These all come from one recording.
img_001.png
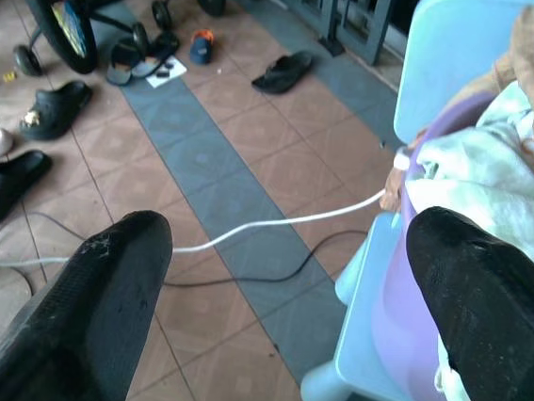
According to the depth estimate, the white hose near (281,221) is 95.8 centimeters from the camera.
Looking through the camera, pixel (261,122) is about 112.1 centimeters away.
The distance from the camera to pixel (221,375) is 79.4 centimeters.
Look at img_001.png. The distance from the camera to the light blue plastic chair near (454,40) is 38.5 centimeters.
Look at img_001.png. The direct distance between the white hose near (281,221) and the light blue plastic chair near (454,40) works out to 63.2 centimeters.
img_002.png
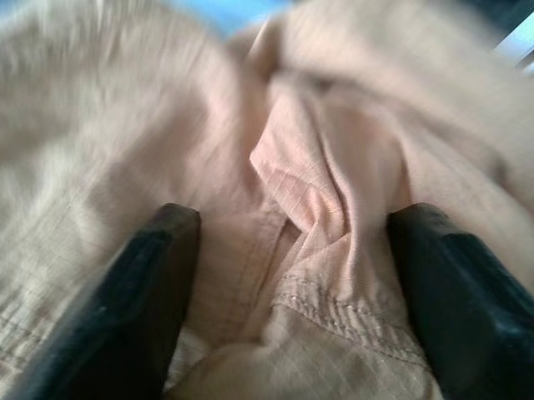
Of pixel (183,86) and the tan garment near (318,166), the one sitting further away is pixel (183,86).
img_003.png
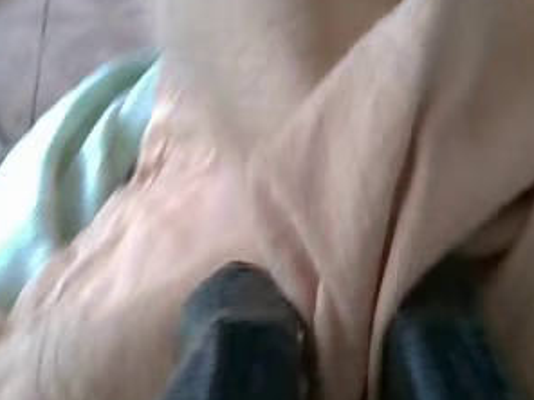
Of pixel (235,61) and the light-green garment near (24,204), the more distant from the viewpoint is the light-green garment near (24,204).
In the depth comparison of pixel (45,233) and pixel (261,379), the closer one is pixel (261,379).
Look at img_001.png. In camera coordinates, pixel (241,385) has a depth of 78.3 centimeters.
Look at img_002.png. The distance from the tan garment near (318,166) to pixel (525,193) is 6.8 centimeters.
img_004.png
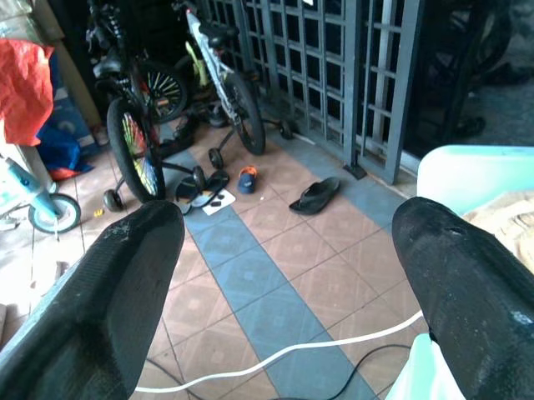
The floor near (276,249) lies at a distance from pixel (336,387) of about 44.8 centimeters.
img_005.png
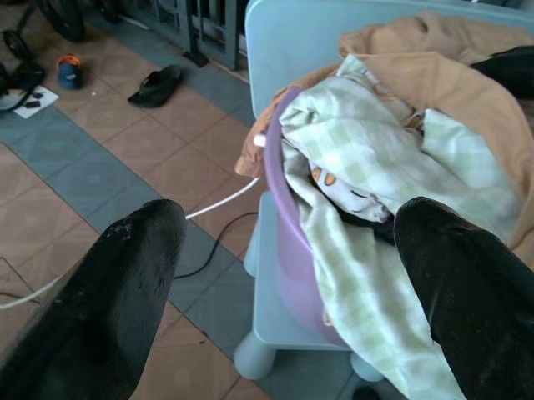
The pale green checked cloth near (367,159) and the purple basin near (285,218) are 8.8 centimeters apart.
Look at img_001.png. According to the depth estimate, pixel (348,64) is 123.3 centimeters from the camera.
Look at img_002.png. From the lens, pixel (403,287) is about 7.8 centimeters away.
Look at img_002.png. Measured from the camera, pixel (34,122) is 9.4 centimeters away.
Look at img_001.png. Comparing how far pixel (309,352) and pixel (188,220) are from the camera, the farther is pixel (188,220).
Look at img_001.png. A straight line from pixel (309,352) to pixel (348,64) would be 89.7 centimeters long.
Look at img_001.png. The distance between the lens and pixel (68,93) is 115.6 centimeters.
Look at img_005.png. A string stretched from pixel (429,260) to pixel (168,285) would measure 6.9 centimeters.
